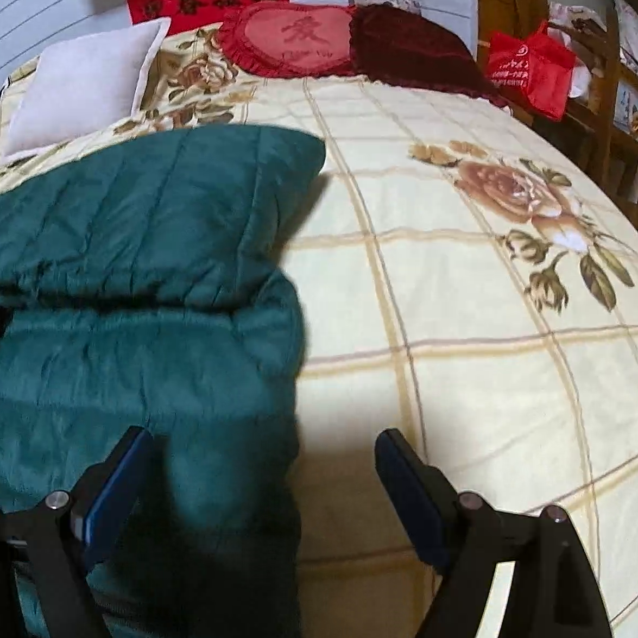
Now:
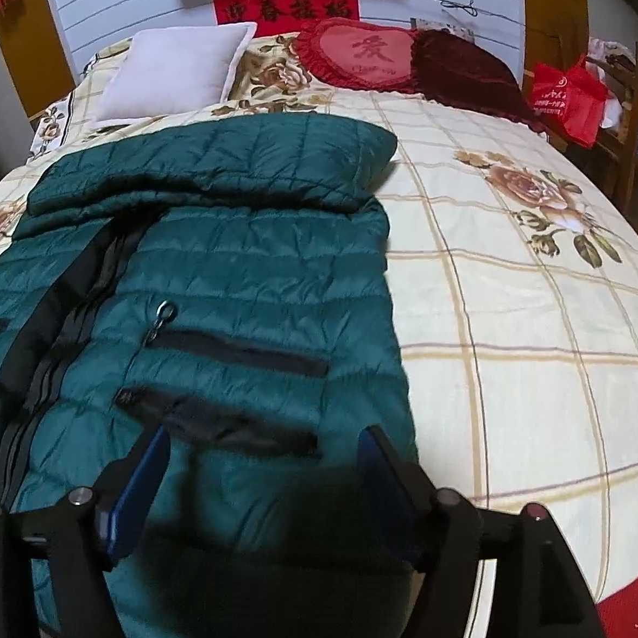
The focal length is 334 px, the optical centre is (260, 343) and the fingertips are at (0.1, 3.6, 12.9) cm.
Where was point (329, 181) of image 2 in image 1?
[192, 265]
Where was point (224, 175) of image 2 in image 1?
[52, 271]
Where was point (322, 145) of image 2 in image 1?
[189, 189]
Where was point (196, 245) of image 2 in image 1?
[26, 387]
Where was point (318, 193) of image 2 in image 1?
[175, 289]
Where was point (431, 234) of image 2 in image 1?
[380, 311]
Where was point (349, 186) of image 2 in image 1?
[228, 267]
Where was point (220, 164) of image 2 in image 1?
[47, 254]
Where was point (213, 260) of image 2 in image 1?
[40, 428]
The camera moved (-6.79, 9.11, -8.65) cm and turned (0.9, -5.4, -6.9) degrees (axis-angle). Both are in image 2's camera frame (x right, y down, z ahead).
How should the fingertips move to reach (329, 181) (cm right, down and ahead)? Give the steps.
In image 1: (192, 265)
Lens distortion: too large to triangulate
Estimated depth: about 23.8 cm
Right of the camera: about 5.5 cm
Down from the camera: about -12.8 cm
Offset = (right, down, depth) - fingertips = (5.5, -12.8, 23.8) - (0.1, 3.6, 12.9) = (5.4, -16.4, 10.9) cm
Is that point where the fingertips would close? no
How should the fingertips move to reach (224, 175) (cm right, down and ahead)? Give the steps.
In image 1: (52, 271)
Lens distortion: too large to triangulate
Estimated depth: about 25.9 cm
Right of the camera: about -3.1 cm
Down from the camera: about -14.4 cm
Offset = (right, down, depth) - fingertips = (-3.1, -14.4, 25.9) - (0.1, 3.6, 12.9) = (-3.2, -18.0, 13.0) cm
Is that point where the fingertips would close? no
